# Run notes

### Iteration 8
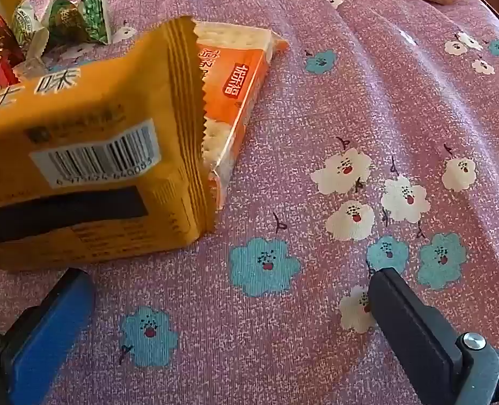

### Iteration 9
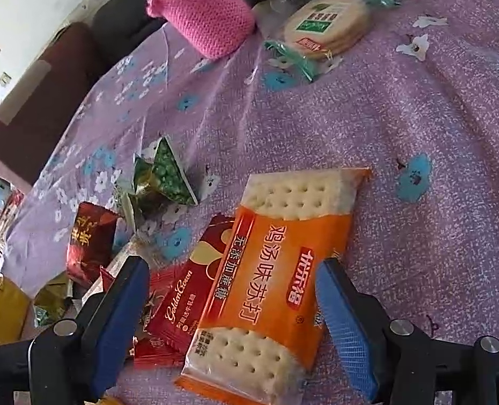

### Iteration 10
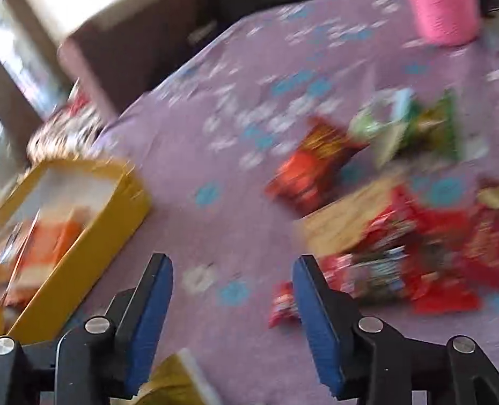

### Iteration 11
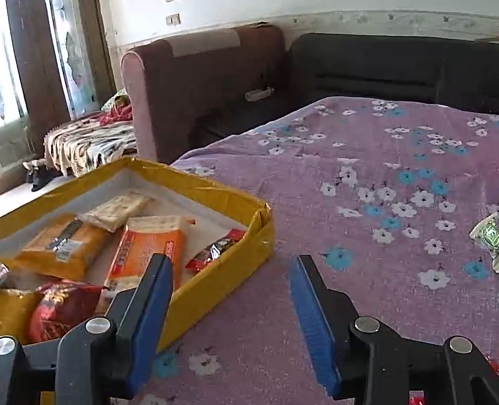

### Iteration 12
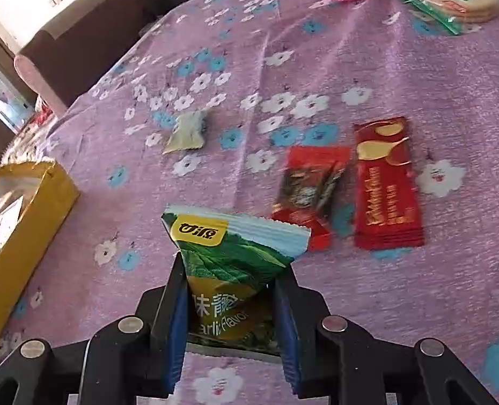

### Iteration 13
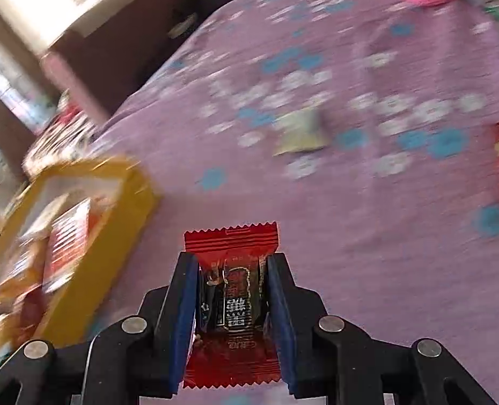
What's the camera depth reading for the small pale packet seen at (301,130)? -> approximately 270mm
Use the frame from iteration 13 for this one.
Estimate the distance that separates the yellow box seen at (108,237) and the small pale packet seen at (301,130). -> approximately 187mm
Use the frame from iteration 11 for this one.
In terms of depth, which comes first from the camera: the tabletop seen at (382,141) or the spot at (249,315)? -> the spot at (249,315)
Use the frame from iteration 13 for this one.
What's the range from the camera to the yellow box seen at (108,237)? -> approximately 262mm
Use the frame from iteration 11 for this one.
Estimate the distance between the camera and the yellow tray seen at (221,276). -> approximately 232mm
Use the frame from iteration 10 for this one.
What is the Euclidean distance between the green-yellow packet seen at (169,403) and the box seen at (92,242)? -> approximately 151mm
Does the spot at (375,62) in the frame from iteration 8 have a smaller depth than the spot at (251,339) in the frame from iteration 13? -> no
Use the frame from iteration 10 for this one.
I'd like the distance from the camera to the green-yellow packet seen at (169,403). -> approximately 163mm
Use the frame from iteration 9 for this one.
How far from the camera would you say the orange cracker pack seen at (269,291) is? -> approximately 140mm
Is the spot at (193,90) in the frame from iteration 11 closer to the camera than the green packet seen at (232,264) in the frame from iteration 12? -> no
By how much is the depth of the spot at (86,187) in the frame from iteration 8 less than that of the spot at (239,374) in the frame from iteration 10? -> 94mm
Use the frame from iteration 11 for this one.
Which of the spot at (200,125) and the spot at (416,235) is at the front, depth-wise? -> the spot at (416,235)
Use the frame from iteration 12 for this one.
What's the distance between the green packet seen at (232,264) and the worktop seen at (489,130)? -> approximately 161mm
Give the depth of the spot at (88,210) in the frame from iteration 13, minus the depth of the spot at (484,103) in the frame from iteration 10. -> 103mm
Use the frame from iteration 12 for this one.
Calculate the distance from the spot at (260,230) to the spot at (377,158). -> approximately 99mm
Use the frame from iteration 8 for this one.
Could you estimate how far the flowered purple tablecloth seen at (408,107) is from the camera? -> approximately 161mm
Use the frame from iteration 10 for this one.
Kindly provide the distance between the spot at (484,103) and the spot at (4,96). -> approximately 3431mm
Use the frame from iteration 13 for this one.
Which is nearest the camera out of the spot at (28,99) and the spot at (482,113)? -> the spot at (482,113)
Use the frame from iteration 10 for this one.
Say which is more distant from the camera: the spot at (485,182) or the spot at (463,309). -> the spot at (485,182)
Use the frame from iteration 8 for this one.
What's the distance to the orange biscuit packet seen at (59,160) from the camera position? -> approximately 67mm
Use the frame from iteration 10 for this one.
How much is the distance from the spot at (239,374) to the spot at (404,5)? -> approximately 530mm
